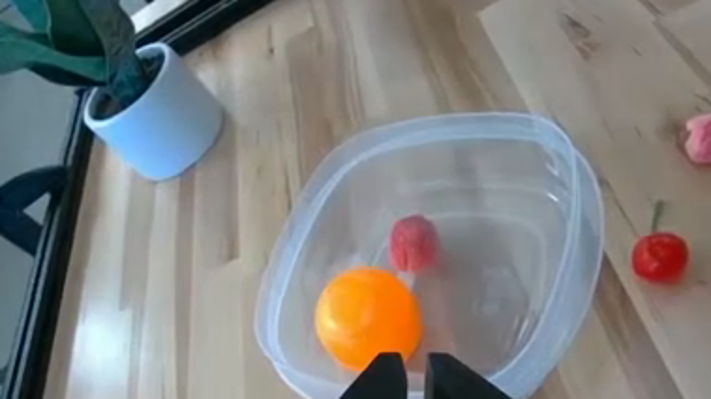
1. If you slide a sheet of paper up over the printed photo from its bottom edge, which of the orange ball or the red fruit at 411,236 gets hidden first?
(A) the red fruit
(B) the orange ball
B
2. If objects were handed over in order from the top of the image to the bottom, which of the red fruit at 411,236 or the orange ball would be handed over first?
(A) the red fruit
(B) the orange ball
A
